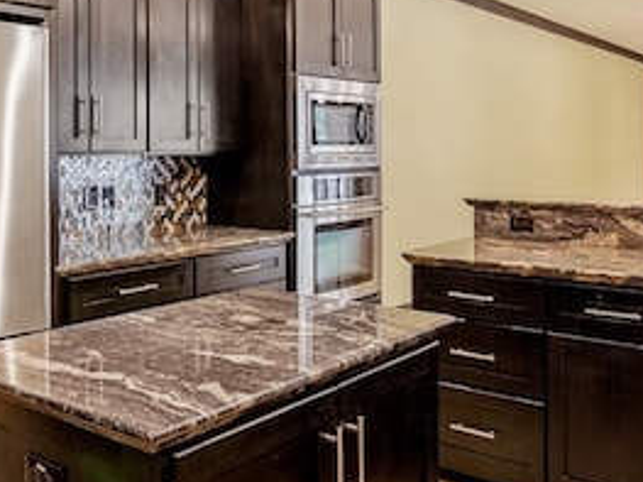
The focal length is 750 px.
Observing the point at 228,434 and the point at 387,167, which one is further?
the point at 387,167

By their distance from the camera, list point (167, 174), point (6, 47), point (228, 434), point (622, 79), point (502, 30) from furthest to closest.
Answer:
point (622, 79), point (502, 30), point (167, 174), point (6, 47), point (228, 434)

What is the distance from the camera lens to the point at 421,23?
5321 mm

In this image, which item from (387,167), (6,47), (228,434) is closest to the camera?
(228,434)

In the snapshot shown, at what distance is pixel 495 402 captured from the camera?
9.68 ft

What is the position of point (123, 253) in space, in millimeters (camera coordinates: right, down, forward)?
(-798, 38, 3092)

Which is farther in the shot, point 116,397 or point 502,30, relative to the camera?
point 502,30

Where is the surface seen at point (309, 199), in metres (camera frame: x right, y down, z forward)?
(-0.06, -0.22, 3.76)

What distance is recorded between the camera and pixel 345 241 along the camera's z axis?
4.05 meters

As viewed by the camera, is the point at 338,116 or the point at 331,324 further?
the point at 338,116

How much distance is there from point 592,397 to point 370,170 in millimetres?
1880

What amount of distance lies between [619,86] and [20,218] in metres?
8.24

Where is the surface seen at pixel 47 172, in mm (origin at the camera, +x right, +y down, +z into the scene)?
(-974, -254, 2707)

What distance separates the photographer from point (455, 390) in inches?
120

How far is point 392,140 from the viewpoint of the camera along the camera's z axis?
5040 mm

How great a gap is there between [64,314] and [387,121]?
109 inches

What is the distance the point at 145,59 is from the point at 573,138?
19.0ft

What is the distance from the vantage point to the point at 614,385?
2.66 metres

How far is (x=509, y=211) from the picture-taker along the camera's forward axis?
145 inches

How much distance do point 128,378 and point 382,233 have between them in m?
3.30

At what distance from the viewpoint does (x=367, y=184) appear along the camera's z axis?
164 inches

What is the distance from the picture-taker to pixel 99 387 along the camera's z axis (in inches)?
57.1

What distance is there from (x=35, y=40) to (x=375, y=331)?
1.68m
